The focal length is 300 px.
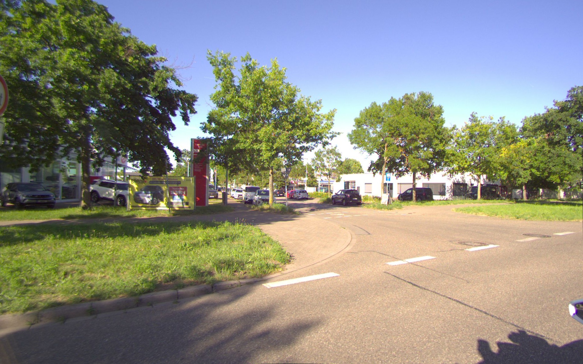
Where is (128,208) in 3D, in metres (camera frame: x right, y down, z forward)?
(-8.69, 1.24, 15.77)

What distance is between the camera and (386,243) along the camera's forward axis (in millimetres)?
8531

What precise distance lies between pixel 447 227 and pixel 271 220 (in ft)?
23.9

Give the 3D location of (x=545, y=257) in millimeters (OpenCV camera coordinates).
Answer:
(5549, 1553, 6581)

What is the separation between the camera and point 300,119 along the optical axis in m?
19.8

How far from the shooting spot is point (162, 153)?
15988mm

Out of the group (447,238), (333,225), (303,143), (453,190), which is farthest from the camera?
(453,190)

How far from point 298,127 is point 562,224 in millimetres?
14621

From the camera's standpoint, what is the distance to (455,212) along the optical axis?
1933 centimetres

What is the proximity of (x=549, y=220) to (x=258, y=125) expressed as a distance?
16.3 meters

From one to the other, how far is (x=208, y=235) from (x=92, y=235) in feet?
10.6

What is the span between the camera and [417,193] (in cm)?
3623

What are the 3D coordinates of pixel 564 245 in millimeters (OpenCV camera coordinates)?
(7409, 1607, 8172)

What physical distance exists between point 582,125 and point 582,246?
19303mm

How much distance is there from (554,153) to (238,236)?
1033 inches

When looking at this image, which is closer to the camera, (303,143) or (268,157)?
(268,157)

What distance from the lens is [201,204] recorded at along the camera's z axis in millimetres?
19845

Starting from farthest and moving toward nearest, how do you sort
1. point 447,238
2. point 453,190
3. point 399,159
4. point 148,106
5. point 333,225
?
point 453,190, point 399,159, point 148,106, point 333,225, point 447,238

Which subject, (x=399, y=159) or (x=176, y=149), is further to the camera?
(x=399, y=159)

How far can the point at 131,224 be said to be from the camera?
34.0 feet

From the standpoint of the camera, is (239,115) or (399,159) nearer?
(239,115)

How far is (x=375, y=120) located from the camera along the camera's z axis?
2456cm

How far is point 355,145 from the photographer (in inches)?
1014
